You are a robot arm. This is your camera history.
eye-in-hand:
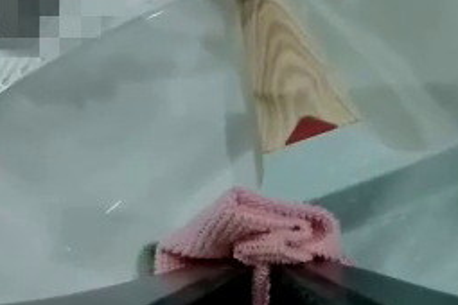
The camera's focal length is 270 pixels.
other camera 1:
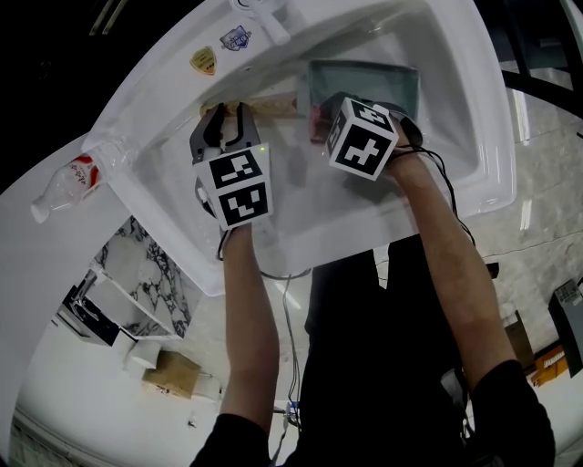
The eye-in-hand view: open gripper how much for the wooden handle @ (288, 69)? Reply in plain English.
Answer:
I'd say 3.5 cm.
